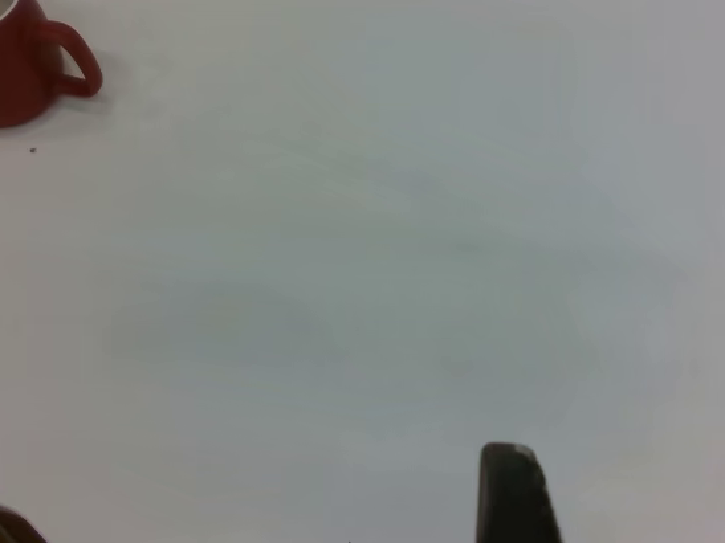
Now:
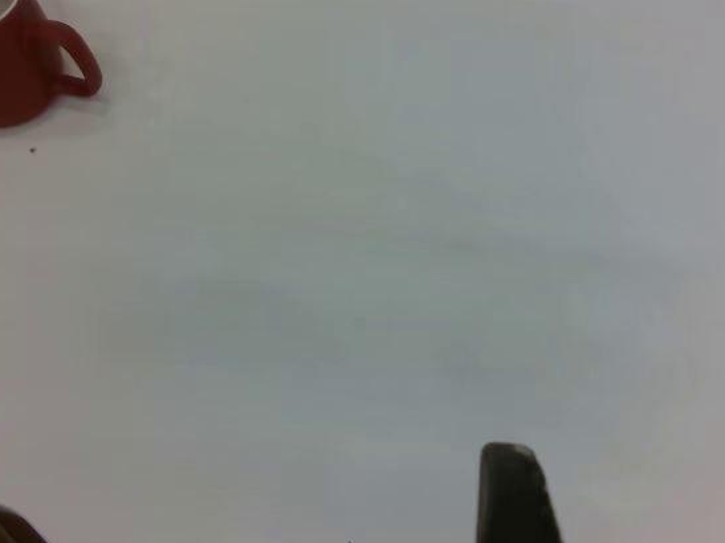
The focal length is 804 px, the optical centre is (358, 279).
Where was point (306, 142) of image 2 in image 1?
[307, 142]
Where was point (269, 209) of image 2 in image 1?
[270, 210]
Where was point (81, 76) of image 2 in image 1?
[81, 76]
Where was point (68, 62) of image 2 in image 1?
[68, 62]
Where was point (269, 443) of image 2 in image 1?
[270, 443]
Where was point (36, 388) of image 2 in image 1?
[36, 389]
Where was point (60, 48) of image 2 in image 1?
[60, 48]
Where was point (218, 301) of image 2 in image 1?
[218, 301]
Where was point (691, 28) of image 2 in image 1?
[691, 29]
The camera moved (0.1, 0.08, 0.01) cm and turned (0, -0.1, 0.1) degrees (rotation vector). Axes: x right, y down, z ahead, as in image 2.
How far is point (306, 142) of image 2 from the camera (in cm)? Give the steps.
Same point in image 1: (307, 142)
Lens distortion: small
Without the rotation = (307, 142) rotated by (0, 0.1, -0.1) degrees = (308, 142)
Disparity in x = 308 - 306 = 2 px, too small to triangulate
Depth by eye: about 58.0 cm
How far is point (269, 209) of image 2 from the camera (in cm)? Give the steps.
Same point in image 1: (270, 210)
Lens distortion: small
Without the rotation = (270, 210) rotated by (0, 0.1, -0.1) degrees = (271, 210)
Disparity in x = 271 - 269 = 2 px, too small to triangulate
Depth by eye: about 55.3 cm
